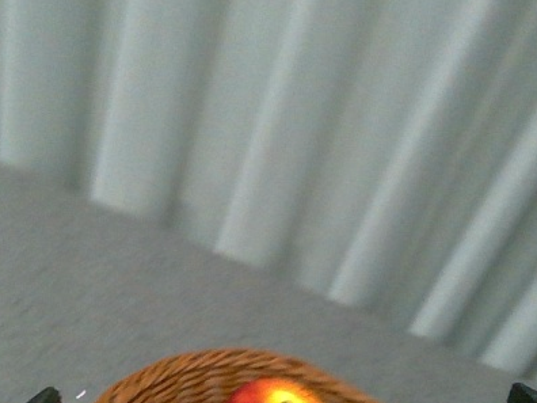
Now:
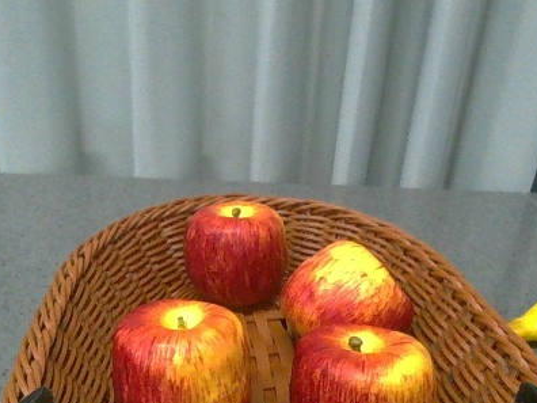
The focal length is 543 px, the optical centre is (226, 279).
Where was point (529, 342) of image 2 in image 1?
out of view
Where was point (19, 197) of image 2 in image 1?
[97, 241]
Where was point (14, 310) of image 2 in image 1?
hidden
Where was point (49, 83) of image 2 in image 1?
[166, 137]
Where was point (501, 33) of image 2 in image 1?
out of view
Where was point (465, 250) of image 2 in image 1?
out of view
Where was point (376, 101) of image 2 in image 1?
[488, 269]
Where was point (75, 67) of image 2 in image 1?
[196, 127]
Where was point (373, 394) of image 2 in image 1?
out of view
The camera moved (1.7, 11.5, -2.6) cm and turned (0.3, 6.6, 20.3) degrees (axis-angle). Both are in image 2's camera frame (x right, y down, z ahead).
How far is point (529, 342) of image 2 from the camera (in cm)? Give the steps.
Match in image 1: out of view, so can't triangulate
Estimated depth ≈ 38.0 cm
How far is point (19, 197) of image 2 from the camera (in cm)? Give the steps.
Match in image 1: (97, 241)
Lens distortion: small
With the camera's turn undone = (97, 241) rotated by (-0.3, -6.6, -20.3) degrees = (25, 303)
Shift in y = 303 - 197 = 106 px
Pixels from centre = 303 - 279 = 24 px
Depth = (focal length * move down - pixels from centre * move ahead) / shift = (543 * 11.5 - 24 * (-2.6)) / 106 = (6244.5 - (-62.4)) / 106 = 6306.9 / 106 = 59.5 cm
